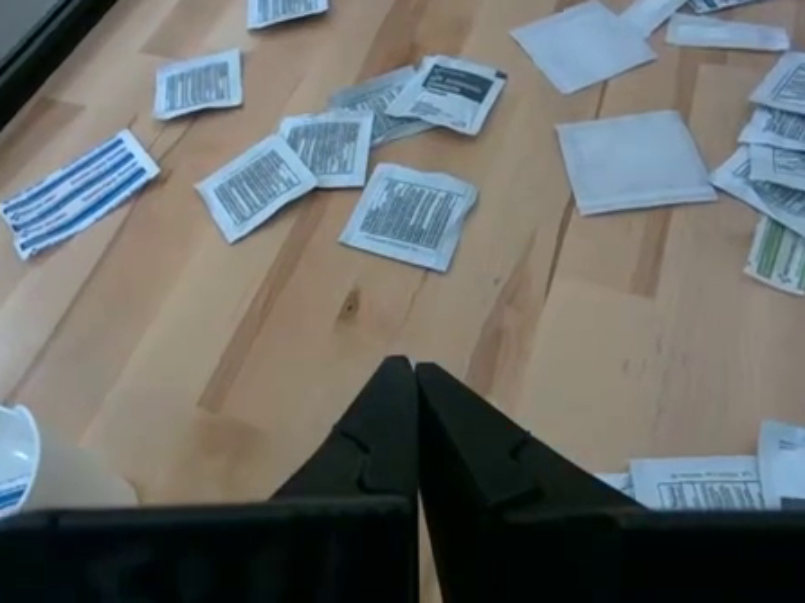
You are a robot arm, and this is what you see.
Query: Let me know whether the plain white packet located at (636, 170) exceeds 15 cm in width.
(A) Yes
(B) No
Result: B
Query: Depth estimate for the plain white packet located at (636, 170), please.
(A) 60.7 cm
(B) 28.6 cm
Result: B
